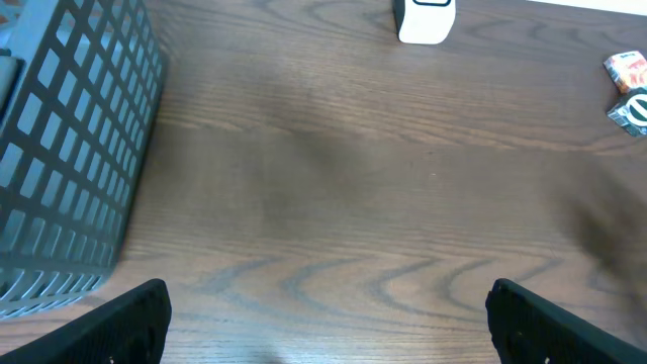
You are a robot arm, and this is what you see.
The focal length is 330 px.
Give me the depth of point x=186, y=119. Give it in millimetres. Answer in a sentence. Point x=186, y=119 has a depth from the camera of 480 millimetres.
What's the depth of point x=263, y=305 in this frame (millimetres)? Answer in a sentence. From where the picture was taken, point x=263, y=305 is about 411 millimetres away.
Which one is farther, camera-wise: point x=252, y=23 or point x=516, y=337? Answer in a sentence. From the camera's viewpoint, the farther of point x=252, y=23 and point x=516, y=337 is point x=252, y=23.
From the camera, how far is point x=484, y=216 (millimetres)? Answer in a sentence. Relative to the camera, point x=484, y=216 sits at a depth of 495 millimetres.
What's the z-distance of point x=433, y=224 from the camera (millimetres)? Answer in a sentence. The distance between the lens and point x=433, y=224 is 478 millimetres.
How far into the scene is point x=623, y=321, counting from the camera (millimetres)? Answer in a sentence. Along the camera's viewing axis, point x=623, y=321 is 470 millimetres out.
